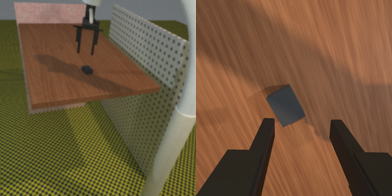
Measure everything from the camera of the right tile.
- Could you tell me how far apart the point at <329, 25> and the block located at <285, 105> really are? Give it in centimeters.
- approximately 13 cm
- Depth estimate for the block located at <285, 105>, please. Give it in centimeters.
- approximately 22 cm
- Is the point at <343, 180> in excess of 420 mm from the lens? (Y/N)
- N
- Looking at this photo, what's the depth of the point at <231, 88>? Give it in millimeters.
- approximately 234 mm
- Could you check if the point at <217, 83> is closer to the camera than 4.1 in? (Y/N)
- N
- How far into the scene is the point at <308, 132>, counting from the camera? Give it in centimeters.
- approximately 26 cm
